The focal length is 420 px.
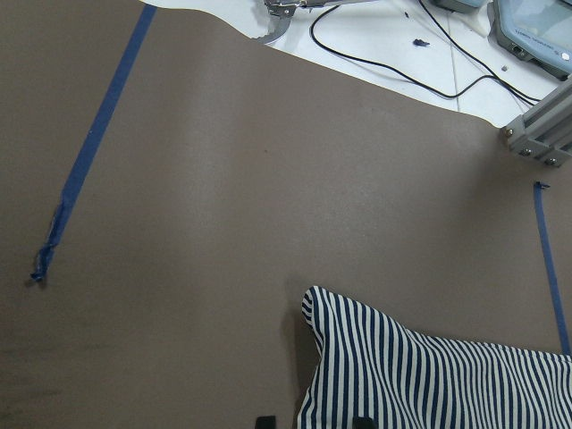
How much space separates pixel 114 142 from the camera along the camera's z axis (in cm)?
29.4

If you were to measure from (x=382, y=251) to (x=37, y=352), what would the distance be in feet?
0.786

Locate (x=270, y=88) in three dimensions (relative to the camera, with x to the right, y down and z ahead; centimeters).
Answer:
(-1.4, -11.3, 36.4)

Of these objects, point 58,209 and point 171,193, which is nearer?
point 58,209

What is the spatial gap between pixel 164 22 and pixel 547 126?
1.193 feet

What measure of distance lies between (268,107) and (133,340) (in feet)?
0.695

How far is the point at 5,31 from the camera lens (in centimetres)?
30.4

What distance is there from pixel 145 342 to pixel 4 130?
0.553 ft

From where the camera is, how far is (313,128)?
1.181 feet

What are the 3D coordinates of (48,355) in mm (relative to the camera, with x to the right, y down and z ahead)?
(-130, 76, 226)

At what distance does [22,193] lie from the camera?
0.259 meters

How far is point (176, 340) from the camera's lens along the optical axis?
9.88 inches

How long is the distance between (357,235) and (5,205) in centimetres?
24.0

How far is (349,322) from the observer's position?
28.0cm

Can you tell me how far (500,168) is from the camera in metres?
0.416

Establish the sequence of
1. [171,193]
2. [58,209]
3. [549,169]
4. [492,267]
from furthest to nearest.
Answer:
[549,169] → [492,267] → [171,193] → [58,209]

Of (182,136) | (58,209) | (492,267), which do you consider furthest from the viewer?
(492,267)

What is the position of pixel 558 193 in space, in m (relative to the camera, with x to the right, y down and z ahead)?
(0.281, -0.024, 0.428)

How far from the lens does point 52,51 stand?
31.0cm

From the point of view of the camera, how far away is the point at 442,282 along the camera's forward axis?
1.094 ft

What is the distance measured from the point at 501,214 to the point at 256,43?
278mm

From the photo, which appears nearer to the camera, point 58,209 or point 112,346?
point 112,346

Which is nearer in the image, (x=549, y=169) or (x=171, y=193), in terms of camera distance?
(x=171, y=193)
